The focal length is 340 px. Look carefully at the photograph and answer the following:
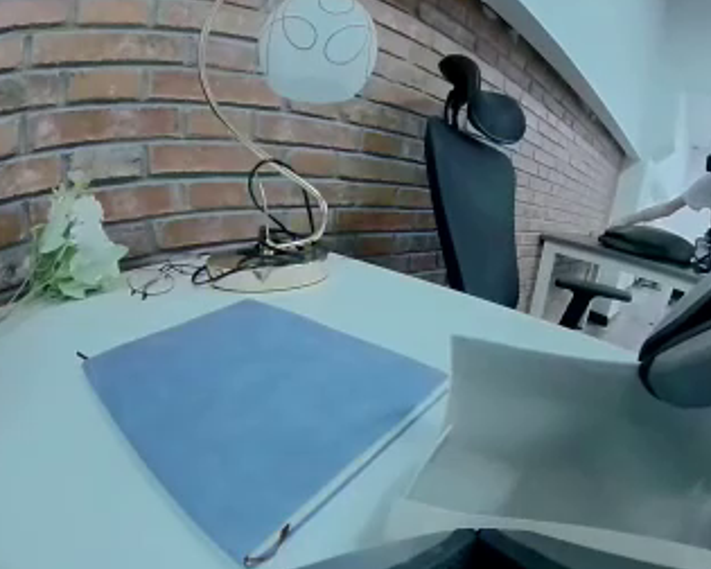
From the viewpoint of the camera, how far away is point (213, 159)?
0.605 metres

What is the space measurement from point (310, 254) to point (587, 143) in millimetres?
1858

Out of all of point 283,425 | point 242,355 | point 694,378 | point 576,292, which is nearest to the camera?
point 694,378

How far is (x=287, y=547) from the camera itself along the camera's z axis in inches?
4.06

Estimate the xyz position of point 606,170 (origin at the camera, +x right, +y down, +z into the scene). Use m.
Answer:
(1.591, -0.872, 1.895)

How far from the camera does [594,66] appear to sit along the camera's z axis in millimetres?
1121

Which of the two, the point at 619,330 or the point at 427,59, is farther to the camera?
the point at 619,330

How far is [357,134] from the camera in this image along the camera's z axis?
0.766 meters

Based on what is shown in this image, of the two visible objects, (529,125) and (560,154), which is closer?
(529,125)

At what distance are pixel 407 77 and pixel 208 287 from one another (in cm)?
68.6

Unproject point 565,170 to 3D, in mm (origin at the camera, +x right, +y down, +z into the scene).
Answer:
(979, -619, 1477)

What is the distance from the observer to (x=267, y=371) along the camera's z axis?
212 mm

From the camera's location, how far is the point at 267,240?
1.484 ft

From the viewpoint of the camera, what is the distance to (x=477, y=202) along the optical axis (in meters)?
0.746

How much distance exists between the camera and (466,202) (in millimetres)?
706

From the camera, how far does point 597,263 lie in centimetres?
126.1

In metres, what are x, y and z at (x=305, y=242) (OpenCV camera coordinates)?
(-0.064, -0.054, 0.464)

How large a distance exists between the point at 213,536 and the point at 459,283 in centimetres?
64.3

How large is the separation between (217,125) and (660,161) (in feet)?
10.237

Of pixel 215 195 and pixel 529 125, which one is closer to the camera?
pixel 215 195

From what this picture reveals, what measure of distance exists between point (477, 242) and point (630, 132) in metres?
1.903

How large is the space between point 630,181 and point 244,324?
2.927 meters

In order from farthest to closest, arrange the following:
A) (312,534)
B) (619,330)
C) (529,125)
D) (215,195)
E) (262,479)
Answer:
(619,330) > (529,125) > (215,195) > (262,479) > (312,534)
